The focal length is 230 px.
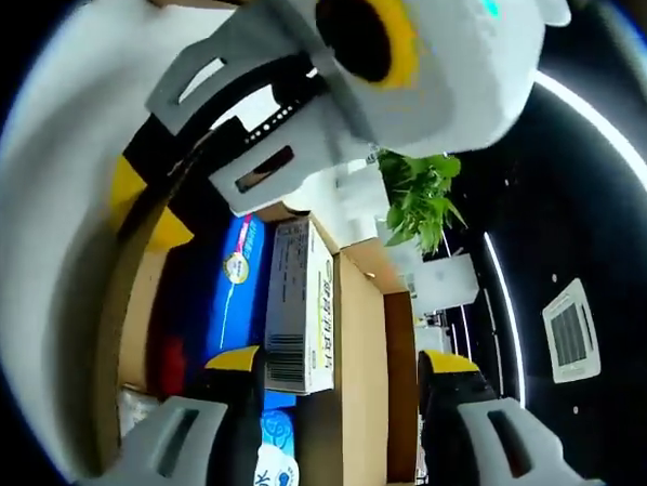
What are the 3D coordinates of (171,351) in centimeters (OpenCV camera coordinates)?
(-9.1, 6.3, 10.2)

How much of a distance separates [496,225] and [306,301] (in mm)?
4426

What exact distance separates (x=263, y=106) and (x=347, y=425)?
429 mm

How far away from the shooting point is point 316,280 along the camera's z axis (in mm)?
158

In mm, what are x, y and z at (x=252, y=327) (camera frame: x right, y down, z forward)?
(-44, 51, 129)

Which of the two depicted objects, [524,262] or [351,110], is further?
[524,262]

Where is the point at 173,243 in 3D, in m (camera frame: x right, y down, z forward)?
(-0.067, -0.001, 0.086)

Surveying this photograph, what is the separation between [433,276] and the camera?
5.054 meters

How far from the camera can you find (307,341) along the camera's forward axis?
0.402 feet

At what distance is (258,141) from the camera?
0.249ft

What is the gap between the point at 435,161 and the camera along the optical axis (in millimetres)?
492

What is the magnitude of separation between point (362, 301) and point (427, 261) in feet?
18.413

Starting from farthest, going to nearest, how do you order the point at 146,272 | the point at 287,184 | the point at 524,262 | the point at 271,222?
the point at 524,262 > the point at 271,222 > the point at 146,272 > the point at 287,184

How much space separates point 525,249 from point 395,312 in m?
3.600

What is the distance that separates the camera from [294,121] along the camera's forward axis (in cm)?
7.4

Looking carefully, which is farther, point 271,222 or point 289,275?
point 271,222

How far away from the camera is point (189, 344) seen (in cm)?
10.2

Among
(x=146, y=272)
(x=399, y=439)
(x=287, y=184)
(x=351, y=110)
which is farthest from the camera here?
(x=399, y=439)

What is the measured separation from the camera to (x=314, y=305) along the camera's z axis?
145 millimetres

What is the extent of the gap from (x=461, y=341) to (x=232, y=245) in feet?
19.627

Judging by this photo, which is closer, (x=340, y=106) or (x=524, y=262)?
(x=340, y=106)

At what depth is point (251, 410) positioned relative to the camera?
2.37 inches

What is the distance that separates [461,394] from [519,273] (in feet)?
13.212
